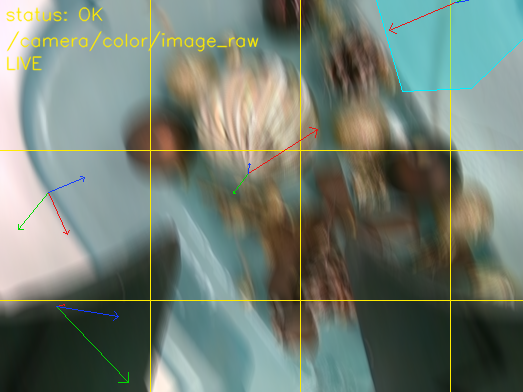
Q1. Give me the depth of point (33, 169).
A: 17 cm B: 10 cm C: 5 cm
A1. A

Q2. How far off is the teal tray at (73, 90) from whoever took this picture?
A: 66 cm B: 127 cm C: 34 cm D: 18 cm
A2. D

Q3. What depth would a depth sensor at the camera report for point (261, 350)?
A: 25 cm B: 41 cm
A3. A

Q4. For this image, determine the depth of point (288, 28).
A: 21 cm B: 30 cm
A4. A

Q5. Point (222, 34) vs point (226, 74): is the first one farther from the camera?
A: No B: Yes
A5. B

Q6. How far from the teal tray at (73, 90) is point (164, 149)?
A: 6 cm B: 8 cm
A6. A

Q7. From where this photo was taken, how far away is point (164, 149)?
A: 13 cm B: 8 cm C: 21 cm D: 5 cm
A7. C

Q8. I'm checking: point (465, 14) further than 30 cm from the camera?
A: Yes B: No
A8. B

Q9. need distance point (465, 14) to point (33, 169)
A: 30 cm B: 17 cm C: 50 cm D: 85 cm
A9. A

